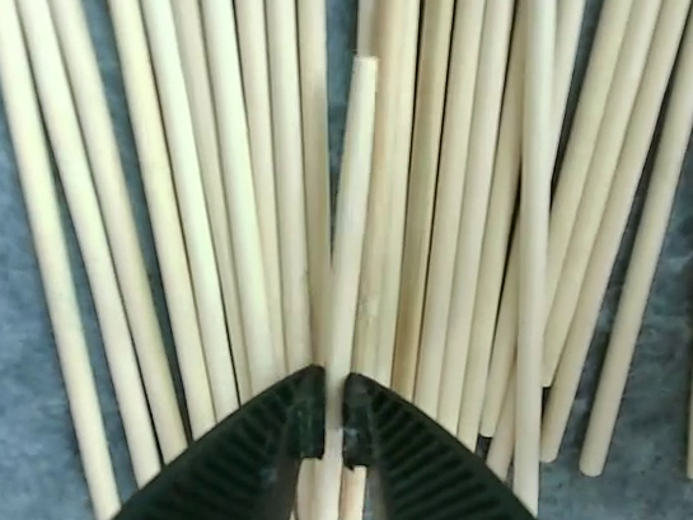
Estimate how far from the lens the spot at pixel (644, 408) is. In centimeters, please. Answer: Roughly 13.5 centimetres
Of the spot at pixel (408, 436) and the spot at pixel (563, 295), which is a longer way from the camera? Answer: The spot at pixel (563, 295)
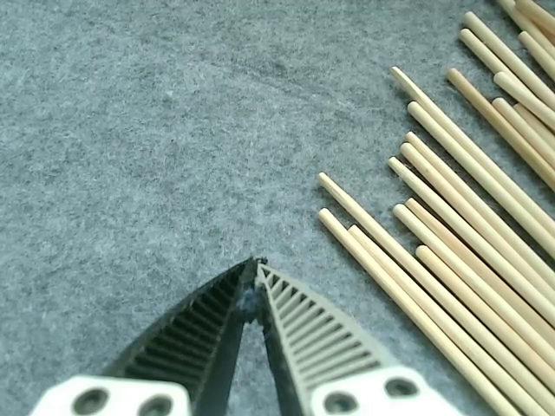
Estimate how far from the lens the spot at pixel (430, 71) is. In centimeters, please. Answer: Roughly 19.5 centimetres
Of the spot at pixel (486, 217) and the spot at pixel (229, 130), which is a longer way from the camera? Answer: The spot at pixel (229, 130)
